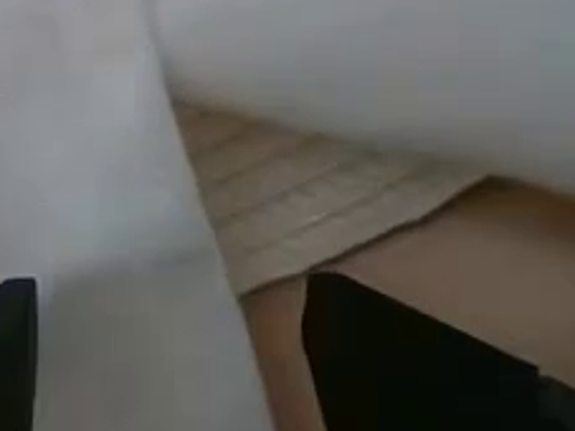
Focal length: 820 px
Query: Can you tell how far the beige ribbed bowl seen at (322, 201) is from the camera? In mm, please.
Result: Around 117 mm.
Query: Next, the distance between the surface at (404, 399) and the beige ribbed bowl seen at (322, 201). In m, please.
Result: Around 0.038 m.
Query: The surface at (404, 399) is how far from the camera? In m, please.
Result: Around 0.085 m.
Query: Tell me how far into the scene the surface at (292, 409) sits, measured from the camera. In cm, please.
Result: Around 11.5 cm.
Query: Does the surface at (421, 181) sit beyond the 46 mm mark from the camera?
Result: Yes.
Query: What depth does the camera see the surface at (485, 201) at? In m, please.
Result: Around 0.111 m.
